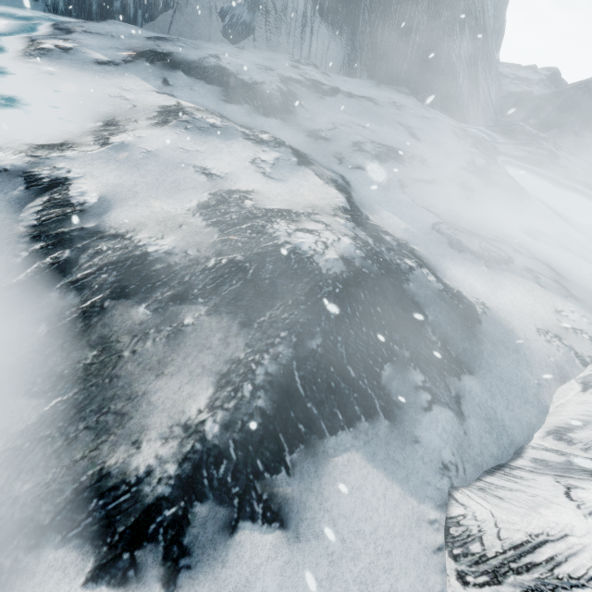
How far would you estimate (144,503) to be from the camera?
1.91 meters

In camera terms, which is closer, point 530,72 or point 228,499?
point 228,499

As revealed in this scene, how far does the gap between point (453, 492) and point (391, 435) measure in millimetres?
605

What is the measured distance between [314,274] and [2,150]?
15.9 feet

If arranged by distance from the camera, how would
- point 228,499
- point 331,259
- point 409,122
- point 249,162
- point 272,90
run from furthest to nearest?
point 409,122 > point 272,90 > point 249,162 > point 331,259 > point 228,499

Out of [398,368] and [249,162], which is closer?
[398,368]

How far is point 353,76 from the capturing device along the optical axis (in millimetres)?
14531

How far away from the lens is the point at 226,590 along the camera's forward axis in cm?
180

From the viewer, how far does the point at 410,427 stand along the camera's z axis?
2.66 m

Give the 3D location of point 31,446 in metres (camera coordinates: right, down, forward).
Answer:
(-1.86, 1.06, 2.08)

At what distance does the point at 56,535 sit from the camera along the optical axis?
1.80m

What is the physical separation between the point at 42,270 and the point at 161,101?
5.65 metres

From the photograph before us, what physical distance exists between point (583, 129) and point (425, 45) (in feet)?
46.1

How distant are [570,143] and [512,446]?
1067 inches

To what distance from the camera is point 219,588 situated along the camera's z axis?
1.80m

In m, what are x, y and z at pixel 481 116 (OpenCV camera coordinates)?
(11.09, -10.76, 17.70)

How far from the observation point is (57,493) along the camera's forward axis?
192 cm

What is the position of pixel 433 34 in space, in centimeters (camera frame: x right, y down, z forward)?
(712, -1355, 1535)

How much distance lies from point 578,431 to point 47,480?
4480mm

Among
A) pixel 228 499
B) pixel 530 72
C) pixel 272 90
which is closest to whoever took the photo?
pixel 228 499

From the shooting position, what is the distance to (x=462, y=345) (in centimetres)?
343

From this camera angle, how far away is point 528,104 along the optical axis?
22812 millimetres

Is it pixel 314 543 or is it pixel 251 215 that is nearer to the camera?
pixel 314 543
